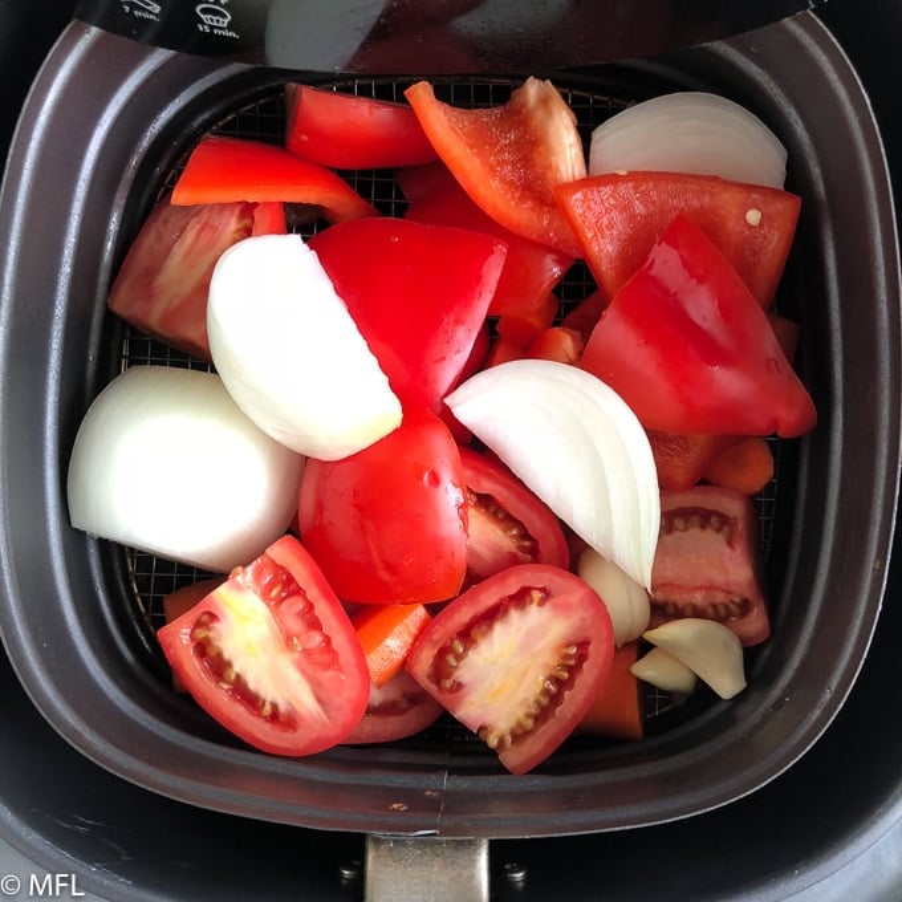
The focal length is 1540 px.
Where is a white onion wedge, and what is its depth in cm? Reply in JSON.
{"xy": [179, 470], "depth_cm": 42.5}
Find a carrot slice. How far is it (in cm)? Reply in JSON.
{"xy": [617, 701], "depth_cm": 44.3}
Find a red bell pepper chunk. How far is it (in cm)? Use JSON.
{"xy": [663, 196], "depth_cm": 43.7}
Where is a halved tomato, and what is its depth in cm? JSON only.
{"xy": [272, 655], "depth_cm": 42.2}
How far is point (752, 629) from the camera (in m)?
0.442
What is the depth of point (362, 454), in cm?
42.0
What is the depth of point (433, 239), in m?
0.431
